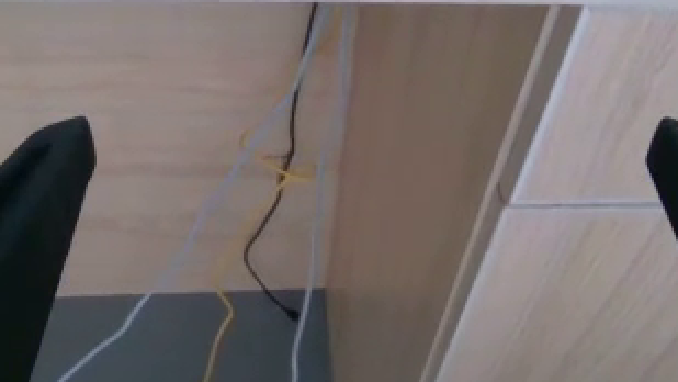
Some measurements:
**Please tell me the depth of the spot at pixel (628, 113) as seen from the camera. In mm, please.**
It's about 363 mm away.

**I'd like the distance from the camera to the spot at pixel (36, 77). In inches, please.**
Approximately 34.6 in.

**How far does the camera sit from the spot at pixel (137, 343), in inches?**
Looks like 46.1 in.

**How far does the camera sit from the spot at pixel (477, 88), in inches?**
The spot at pixel (477, 88) sits about 16.5 in away.

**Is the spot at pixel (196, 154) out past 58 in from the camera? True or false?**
false

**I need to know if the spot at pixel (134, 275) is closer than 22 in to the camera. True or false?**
false

